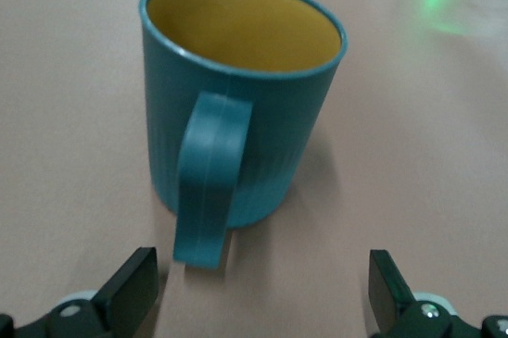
Edge to edge, the handle @ 211,152 spans 0.7 inches.
In camera coordinates, the handle @ 211,152 has a depth of 4.1 inches.
From where the picture was taken, the teal cup @ 244,53 is about 7.4 inches away.
